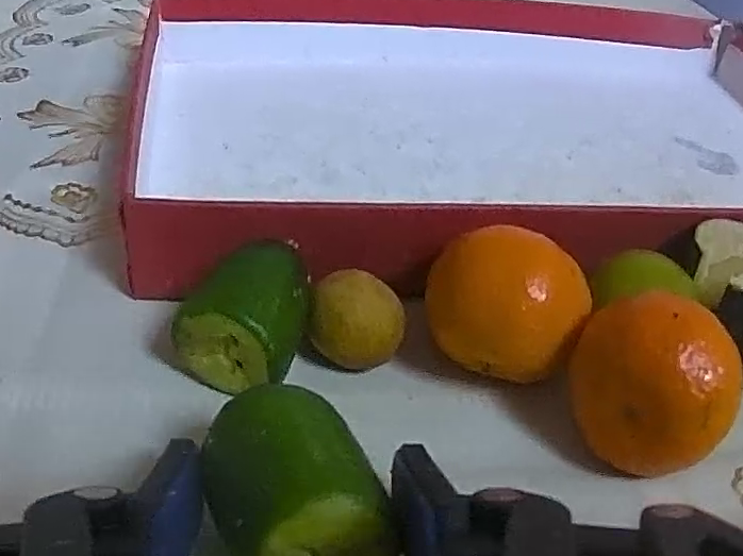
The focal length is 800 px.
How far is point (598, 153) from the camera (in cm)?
31.6
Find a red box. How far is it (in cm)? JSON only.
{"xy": [362, 128], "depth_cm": 31.6}
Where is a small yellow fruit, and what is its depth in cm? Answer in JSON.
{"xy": [356, 329], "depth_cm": 20.0}
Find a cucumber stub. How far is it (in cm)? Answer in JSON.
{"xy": [297, 502], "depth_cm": 12.6}
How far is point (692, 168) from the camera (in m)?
0.316
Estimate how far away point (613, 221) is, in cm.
21.9
